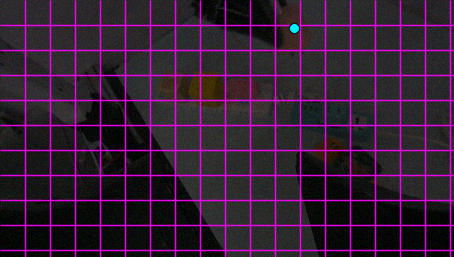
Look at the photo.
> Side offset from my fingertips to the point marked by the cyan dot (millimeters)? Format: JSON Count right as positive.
{"right_mm": 69}
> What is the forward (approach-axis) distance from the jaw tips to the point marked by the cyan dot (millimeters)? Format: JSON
{"estimate_mm": 155}
